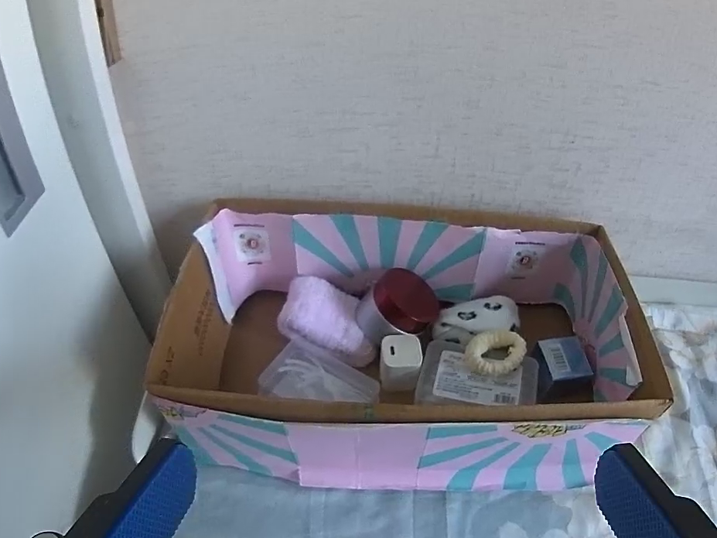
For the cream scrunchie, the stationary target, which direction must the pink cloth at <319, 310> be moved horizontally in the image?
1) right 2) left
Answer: 1
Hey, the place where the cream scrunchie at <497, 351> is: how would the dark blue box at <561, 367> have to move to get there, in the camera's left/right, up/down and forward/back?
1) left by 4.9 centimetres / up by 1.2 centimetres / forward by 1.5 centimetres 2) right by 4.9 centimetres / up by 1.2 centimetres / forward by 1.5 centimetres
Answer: 1
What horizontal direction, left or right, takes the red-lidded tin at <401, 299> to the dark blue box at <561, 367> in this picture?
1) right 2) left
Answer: 1
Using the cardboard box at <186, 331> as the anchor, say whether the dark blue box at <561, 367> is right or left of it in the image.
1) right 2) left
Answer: 1
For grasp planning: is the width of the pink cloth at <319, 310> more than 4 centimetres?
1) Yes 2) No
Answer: 1
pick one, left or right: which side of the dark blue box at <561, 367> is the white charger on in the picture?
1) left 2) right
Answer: 1
